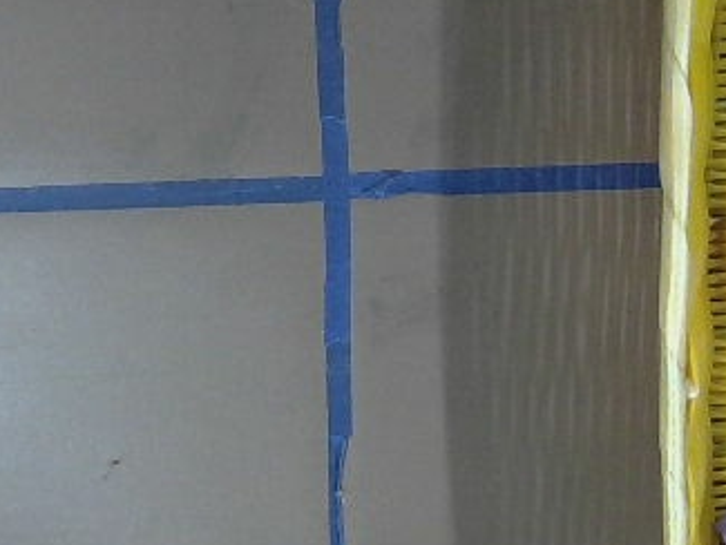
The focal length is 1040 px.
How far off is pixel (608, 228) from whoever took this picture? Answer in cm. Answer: 40.9 cm
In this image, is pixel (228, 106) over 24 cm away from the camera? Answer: yes
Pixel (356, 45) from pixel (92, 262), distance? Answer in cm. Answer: 13.0 cm
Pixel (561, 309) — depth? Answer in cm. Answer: 41.4 cm
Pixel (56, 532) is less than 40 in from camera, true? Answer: yes
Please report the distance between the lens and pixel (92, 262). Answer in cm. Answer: 39.9 cm
